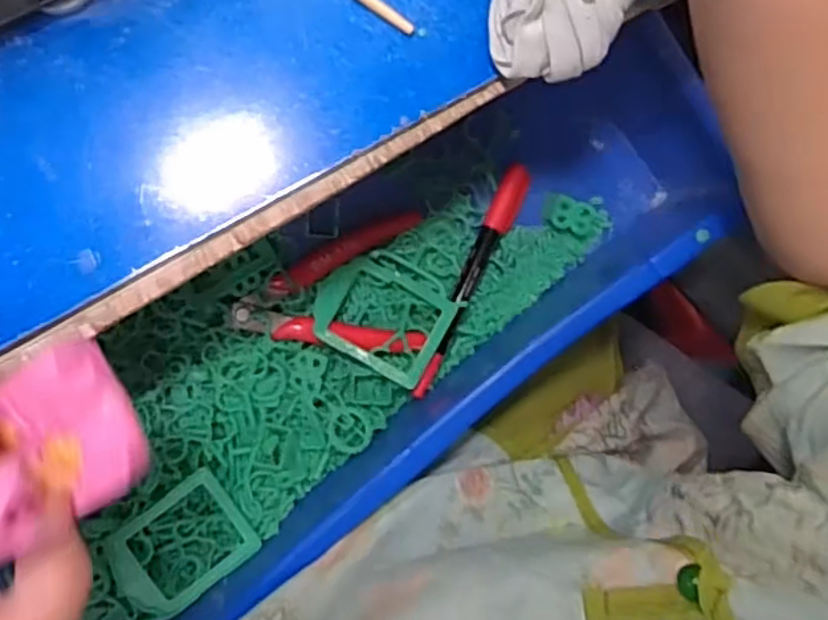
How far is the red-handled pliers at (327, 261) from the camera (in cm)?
40.3
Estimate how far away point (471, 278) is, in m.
0.398
